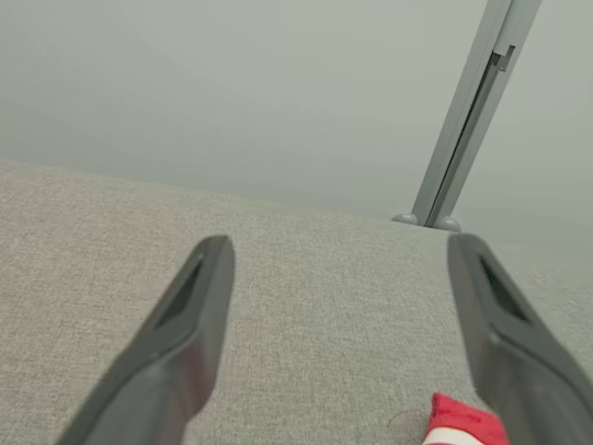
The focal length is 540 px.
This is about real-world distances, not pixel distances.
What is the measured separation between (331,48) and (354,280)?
36.7cm

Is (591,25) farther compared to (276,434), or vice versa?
(591,25)

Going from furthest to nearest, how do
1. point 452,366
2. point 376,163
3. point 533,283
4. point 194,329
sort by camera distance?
point 376,163
point 533,283
point 452,366
point 194,329

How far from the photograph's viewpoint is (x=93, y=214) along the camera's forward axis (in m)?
0.378

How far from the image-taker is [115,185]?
1.382 feet

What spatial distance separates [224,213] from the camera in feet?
1.351

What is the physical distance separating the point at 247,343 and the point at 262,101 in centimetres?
42.9

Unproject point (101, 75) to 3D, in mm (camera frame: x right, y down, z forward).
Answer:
(-223, -169, 633)

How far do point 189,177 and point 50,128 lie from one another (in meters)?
0.168

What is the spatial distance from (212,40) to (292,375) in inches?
18.03

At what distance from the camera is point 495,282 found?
88mm

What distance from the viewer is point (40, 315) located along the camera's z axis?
0.924 feet

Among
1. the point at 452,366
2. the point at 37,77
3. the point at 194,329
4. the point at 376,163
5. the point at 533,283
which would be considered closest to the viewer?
the point at 194,329

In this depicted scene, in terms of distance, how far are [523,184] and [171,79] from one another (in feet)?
1.631

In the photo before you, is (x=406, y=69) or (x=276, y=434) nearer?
(x=276, y=434)

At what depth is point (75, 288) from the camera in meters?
0.302

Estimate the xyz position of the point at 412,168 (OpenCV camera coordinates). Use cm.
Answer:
(15.6, -7.2, 72.1)

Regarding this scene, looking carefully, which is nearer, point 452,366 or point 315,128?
point 452,366

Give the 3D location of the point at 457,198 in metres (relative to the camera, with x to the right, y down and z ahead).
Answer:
(0.230, -0.032, 0.760)

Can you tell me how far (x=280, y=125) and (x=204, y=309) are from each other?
23.82 inches

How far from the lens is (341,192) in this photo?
73.5 cm

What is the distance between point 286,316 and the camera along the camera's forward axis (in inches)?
12.32

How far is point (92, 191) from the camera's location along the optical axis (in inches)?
16.06
